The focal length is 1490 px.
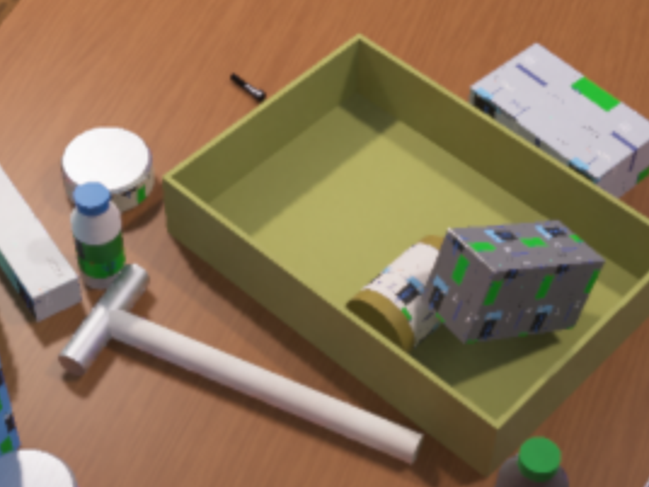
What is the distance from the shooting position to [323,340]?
1.281 metres

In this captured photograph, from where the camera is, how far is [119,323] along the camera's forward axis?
4.197ft

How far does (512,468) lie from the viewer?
109.8 cm

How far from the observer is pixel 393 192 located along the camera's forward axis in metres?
1.410

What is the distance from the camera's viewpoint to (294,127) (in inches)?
56.65

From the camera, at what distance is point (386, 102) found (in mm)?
1469

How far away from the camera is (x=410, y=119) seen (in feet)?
4.780

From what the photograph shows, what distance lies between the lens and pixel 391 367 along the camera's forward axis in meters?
1.223
